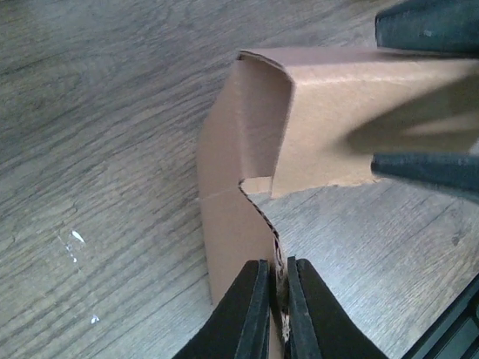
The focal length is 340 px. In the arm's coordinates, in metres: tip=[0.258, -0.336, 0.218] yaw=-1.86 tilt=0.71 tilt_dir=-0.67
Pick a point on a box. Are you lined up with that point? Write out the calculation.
Box: pixel (299, 120)
Going straight down, the gripper lands at: (205, 246)
Offset right in the picture: about 0.003 m
Offset up in the picture: about 0.043 m
Picture right, in the arm's axes = (cos(yaw), sin(yaw)) = (cos(-1.86), sin(-1.86)) = (-0.285, -0.958)
Picture up, in the arm's axes = (-sin(yaw), cos(yaw)) = (0.958, -0.285)
Move = offset right * picture right + offset up * picture up = 0.003 * (-0.285, -0.958) + 0.043 * (0.958, -0.285) = (0.040, -0.015) m
New position = tip + move = (0.258, -0.336) + (0.040, -0.015) = (0.298, -0.351) m
Length of the move = sqrt(0.040^2 + (-0.015)^2) = 0.043 m
Lined up (within 0.02 m)? 0.043 >= 0.02, so no
